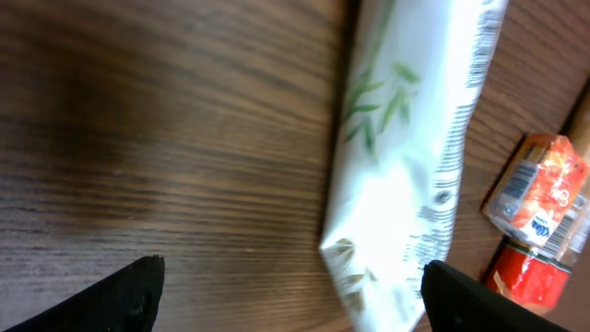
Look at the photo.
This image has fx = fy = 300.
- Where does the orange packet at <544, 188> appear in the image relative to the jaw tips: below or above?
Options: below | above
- above
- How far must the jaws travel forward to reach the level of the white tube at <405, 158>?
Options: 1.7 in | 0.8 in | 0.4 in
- 1.7 in
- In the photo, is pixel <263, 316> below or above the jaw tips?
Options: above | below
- below
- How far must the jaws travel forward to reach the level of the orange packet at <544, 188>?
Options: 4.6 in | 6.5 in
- 4.6 in
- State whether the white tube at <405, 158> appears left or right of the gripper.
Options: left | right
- right
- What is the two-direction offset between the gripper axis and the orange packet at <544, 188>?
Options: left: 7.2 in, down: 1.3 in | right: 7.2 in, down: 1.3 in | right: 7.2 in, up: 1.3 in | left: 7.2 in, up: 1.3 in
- right: 7.2 in, down: 1.3 in
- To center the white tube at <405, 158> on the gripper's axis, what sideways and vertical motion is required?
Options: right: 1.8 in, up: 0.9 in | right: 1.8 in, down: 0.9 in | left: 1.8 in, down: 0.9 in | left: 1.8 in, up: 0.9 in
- right: 1.8 in, up: 0.9 in
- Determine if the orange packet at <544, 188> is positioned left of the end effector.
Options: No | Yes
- No
